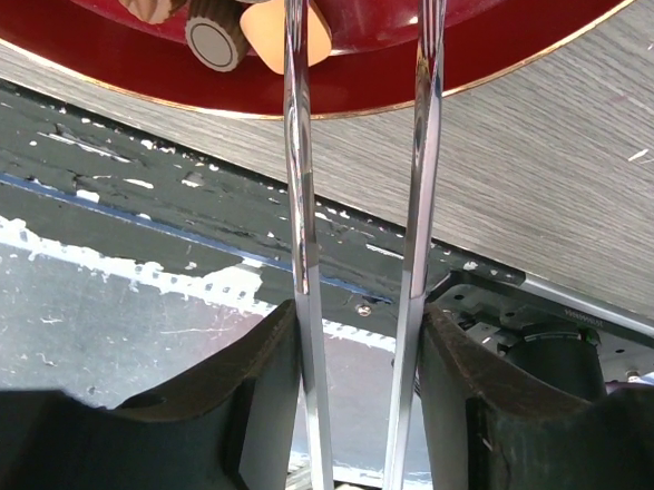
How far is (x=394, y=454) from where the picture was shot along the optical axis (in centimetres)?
14.1

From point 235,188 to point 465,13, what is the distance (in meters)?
0.139

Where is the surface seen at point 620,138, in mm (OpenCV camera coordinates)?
(127, -46, 198)

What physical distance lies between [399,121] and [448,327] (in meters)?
0.120

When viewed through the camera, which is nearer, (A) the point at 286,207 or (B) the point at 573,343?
(A) the point at 286,207

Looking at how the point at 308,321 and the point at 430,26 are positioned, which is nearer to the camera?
the point at 430,26

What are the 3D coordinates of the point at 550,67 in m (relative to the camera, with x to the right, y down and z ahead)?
(0.086, -0.068, 0.178)

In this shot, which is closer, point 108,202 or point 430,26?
point 430,26

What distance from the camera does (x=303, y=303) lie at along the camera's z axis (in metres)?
0.125

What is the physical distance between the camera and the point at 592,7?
136 millimetres

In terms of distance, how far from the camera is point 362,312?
32.7 cm

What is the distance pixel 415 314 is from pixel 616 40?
0.131 metres

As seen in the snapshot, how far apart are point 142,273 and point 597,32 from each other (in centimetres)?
28.0

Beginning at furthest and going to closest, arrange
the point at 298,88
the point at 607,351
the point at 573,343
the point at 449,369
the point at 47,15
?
the point at 607,351, the point at 573,343, the point at 47,15, the point at 298,88, the point at 449,369

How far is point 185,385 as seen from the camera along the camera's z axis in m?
0.082

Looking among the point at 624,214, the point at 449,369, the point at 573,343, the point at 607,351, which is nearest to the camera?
the point at 449,369

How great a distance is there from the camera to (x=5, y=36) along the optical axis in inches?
6.54

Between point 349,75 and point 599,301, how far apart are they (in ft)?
0.757

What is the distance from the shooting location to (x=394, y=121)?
207mm

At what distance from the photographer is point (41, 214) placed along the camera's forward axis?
28.0cm

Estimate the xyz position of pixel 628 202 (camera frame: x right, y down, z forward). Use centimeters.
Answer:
(15.1, -2.1, 22.8)

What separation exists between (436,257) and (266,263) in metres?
0.102

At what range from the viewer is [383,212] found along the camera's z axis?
0.835ft
